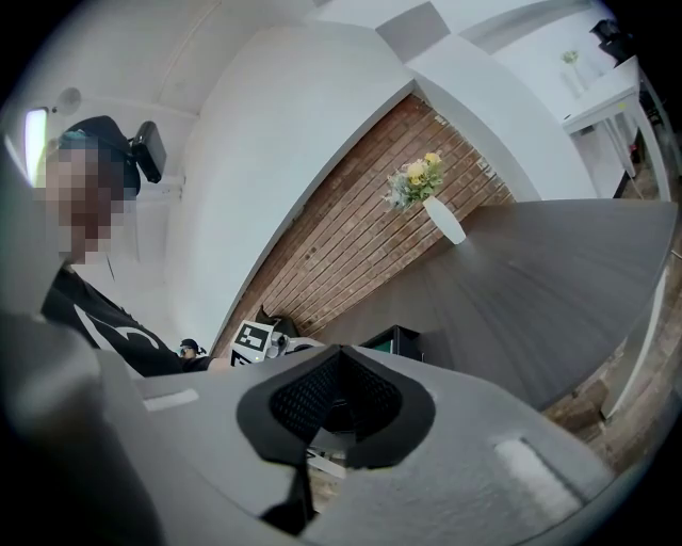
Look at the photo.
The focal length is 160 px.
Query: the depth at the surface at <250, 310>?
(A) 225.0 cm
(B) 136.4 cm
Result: B
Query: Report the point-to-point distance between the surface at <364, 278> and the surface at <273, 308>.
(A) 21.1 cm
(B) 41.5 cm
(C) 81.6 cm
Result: C
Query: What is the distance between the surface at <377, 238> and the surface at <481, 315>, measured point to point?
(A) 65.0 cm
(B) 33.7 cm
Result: A
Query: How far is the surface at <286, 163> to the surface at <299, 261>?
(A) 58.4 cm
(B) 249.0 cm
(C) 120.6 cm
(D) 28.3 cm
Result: A
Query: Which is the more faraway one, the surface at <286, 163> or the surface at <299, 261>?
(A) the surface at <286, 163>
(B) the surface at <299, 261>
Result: B
